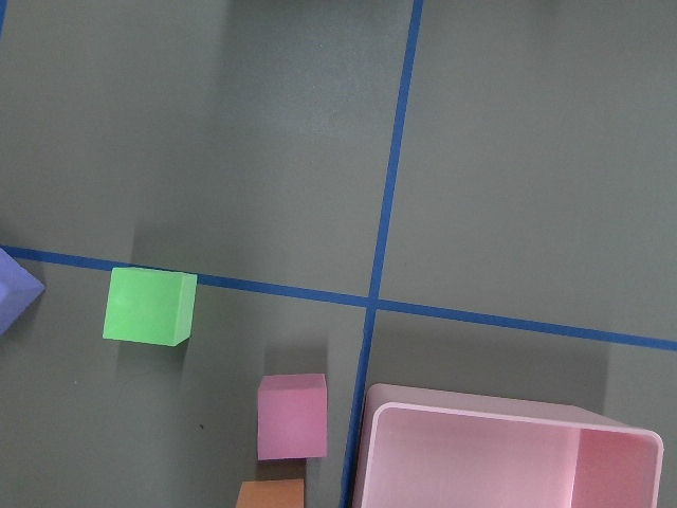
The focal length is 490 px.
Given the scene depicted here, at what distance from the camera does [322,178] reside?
48.7 centimetres

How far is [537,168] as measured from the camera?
0.502 metres

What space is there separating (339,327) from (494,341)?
159 mm

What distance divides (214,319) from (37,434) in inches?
7.78

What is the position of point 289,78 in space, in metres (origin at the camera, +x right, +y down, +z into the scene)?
(-0.049, -0.173, 0.486)

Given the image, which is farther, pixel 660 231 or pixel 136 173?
pixel 660 231

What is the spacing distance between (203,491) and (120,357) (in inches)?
6.03

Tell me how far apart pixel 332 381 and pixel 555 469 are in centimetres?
24.6

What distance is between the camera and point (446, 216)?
495 millimetres

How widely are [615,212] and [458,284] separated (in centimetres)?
18.3

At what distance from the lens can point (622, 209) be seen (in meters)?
0.508

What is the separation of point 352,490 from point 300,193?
11.78 inches

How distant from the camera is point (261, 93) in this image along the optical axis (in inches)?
19.05

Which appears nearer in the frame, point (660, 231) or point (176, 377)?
point (176, 377)

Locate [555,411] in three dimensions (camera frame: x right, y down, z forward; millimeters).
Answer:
(201, 147, 452)

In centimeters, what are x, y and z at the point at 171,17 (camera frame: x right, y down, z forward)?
(-16.4, -23.1, 47.9)

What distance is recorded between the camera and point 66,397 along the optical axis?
0.465 meters

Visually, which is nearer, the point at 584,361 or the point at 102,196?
the point at 102,196

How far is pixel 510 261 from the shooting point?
49.9 centimetres

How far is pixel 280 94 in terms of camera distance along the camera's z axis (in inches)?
19.11

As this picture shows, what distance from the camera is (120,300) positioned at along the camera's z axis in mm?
412
